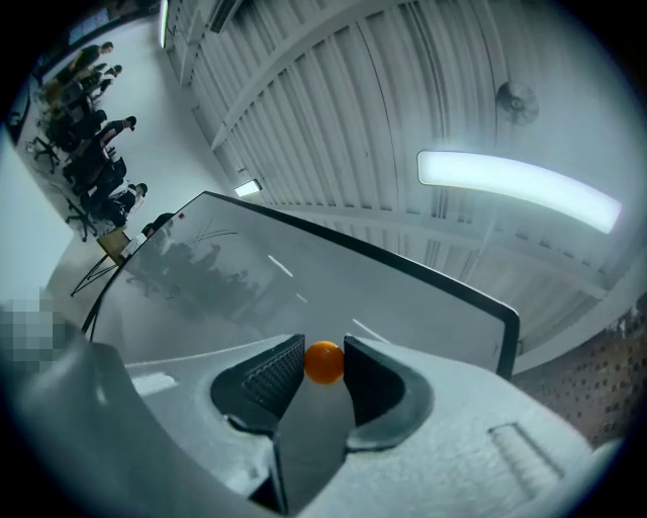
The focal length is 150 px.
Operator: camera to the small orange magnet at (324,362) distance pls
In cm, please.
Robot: 9.8 cm.
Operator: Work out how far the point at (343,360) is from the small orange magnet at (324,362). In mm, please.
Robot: 14 mm.
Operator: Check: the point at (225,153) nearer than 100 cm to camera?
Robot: No.
